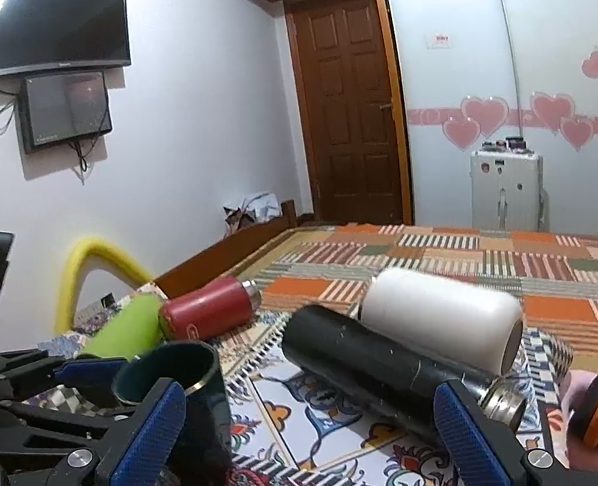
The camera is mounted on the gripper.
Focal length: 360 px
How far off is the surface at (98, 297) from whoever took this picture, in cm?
137.0 centimeters.
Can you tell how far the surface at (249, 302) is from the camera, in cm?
That's 44.1 centimeters.
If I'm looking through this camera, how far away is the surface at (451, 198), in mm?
That's 2078 millimeters.
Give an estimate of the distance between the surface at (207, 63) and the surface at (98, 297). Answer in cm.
Somewhere around 152.1 centimeters.
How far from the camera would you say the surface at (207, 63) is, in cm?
Somewhere near 201.5 centimeters.
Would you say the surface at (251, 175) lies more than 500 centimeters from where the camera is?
no
